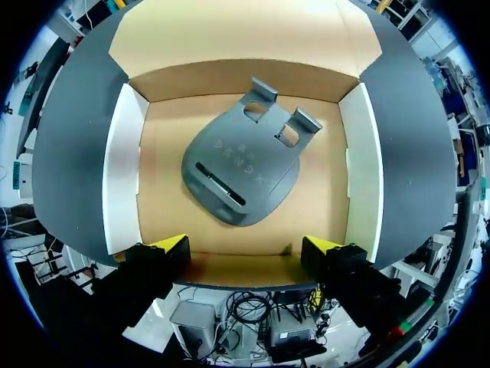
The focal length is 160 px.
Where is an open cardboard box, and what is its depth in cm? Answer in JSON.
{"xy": [122, 175], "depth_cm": 10.6}
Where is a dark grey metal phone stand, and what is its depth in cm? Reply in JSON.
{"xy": [241, 172], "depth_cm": 10.0}
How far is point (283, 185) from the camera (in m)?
0.111
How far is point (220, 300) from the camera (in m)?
0.742
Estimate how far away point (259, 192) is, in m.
0.099
